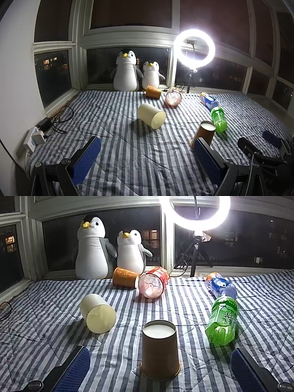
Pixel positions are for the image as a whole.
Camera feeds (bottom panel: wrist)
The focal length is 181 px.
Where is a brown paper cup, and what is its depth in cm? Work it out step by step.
Position in the image: (160, 349)
Opposite edges: (142, 352), (178, 348)
Size in pixels = √((178 - 142)² + (352 - 348)²) = 36 px
Physical size ≈ 5.8 cm
Depth = focal length × physical size / size in pixels = 181 × 5.8 / 36 = 29.2 cm
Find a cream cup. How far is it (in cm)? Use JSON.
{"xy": [98, 314], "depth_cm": 39.5}
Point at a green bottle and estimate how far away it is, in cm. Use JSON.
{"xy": [223, 320], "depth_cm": 35.3}
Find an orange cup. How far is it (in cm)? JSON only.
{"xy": [125, 277], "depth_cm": 63.6}
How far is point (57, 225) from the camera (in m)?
0.794
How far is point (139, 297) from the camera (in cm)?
59.1
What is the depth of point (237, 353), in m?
0.101
